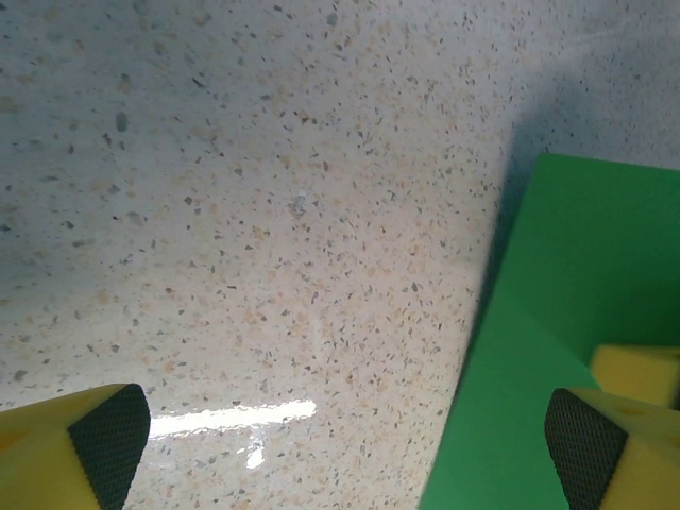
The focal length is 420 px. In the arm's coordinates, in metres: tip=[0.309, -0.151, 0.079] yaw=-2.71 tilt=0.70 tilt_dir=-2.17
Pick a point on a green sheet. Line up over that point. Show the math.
Green sheet: pixel (589, 276)
Spot straight below the gripper: (235, 328)
Gap right in the image ≈ 0.149 m
Gap up in the image ≈ 0.010 m
Image right, in the arm's axes = (cos(yaw), sin(yaw)) = (cos(-2.71), sin(-2.71)) = (-0.908, -0.418)
Image up, in the arm's axes = (-sin(yaw), cos(yaw)) = (0.418, -0.908)
Move = gap right × image right + gap up × image up = 0.149 × (-0.908, -0.418) + 0.010 × (0.418, -0.908) = (-0.131, -0.071) m
New position = tip + move = (0.309, -0.151) + (-0.131, -0.071) = (0.178, -0.222) m
Length of the move = √((-0.131)² + (-0.071)²) = 0.149 m
Already lined up (within 0.02 m)? 0.149 ≥ 0.02, so no
